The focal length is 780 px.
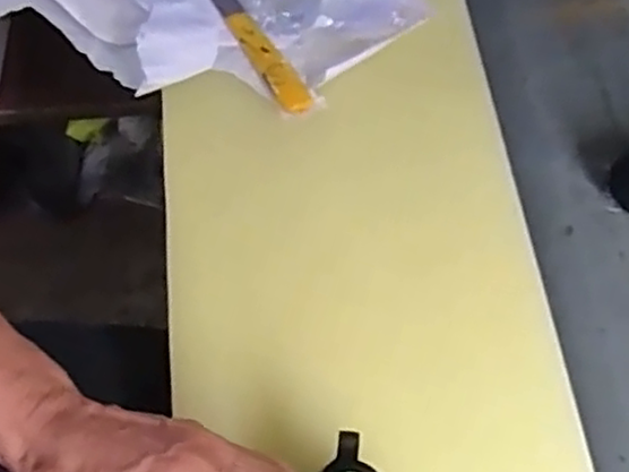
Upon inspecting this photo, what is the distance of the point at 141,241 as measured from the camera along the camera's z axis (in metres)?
1.26

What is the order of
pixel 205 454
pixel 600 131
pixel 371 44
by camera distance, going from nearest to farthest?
pixel 205 454 < pixel 371 44 < pixel 600 131

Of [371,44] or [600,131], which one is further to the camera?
[600,131]

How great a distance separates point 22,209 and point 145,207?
0.20 metres

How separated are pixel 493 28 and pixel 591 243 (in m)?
0.22

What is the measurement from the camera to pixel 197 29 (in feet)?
2.07

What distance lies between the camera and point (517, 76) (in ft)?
2.36

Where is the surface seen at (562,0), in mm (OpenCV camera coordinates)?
(235, -225, 756)

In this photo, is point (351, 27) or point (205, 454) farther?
point (351, 27)

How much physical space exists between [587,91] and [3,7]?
511 millimetres

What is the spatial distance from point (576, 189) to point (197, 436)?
16.52 inches

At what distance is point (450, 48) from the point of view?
0.64 meters

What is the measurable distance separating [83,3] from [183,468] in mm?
416

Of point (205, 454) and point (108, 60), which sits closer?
point (205, 454)

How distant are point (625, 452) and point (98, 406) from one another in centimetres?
38.3

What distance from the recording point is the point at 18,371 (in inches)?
15.30

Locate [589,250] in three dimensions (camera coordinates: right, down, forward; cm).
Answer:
(22.0, 1.1, 64.6)

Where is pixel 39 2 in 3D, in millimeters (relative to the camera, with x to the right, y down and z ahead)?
(-221, -187, 601)

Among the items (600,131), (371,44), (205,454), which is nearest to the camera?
(205,454)

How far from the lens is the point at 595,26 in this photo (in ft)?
2.47

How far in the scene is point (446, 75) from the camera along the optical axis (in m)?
0.63

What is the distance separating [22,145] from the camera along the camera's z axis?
48.34 inches

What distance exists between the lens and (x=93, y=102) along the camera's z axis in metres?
0.99
